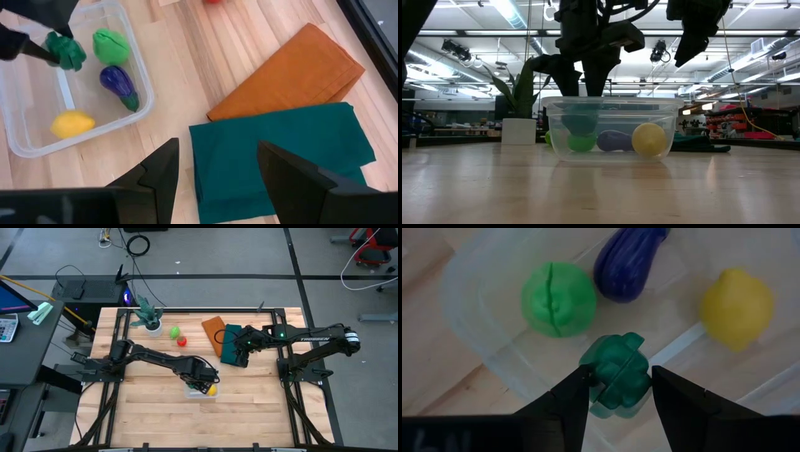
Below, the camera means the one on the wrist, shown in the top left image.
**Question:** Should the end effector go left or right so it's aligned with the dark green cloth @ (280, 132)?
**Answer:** Right.

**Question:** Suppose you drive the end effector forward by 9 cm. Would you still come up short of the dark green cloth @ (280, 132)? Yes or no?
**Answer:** Yes.

